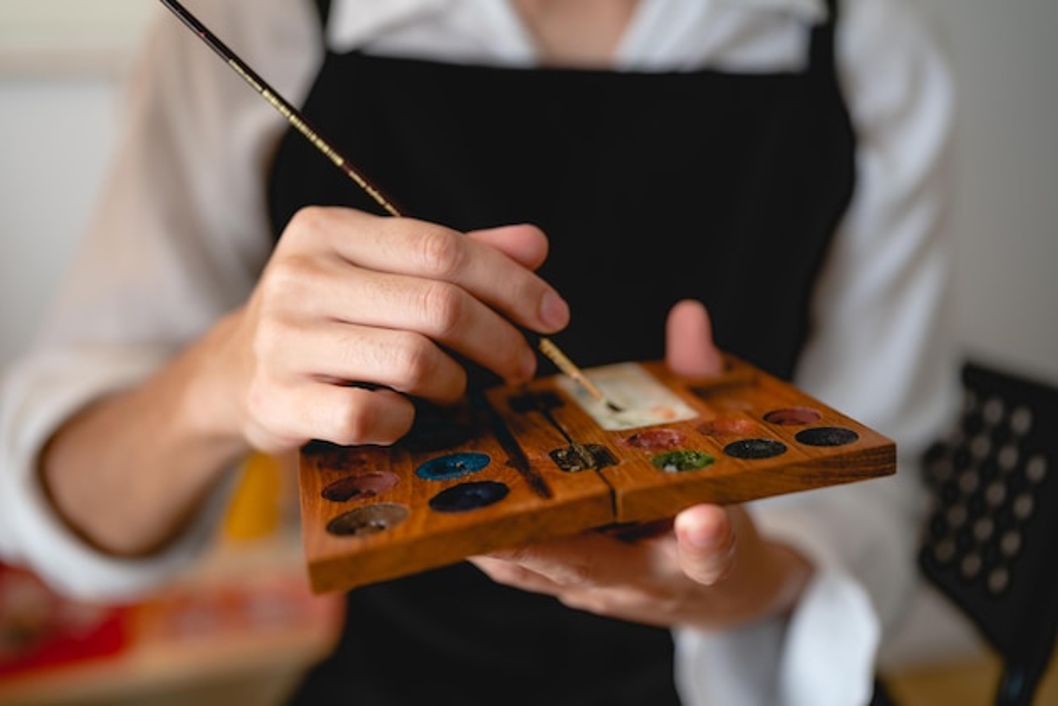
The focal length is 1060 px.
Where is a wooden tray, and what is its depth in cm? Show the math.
Pixel: (568, 468)
Edges: (305, 514), (893, 443)
Apparent span = sqrt((893 - 305)**2 + (514 - 443)**2) = 592 px
Physical span ~ 19.4 cm
Depth = focal length * physical span / apparent span = 1060 * 19.4 / 592 = 34.7 cm
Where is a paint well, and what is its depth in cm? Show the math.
Pixel: (469, 495)
Edges: (430, 504), (509, 488)
Apparent span = sqrt((509 - 430)**2 + (504 - 488)**2) = 81 px
Physical span ~ 2.5 cm
Depth = focal length * physical span / apparent span = 1060 * 2.5 / 81 = 32.7 cm
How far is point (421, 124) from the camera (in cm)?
50.9
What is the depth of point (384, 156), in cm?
51.3
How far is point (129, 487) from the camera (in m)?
0.51
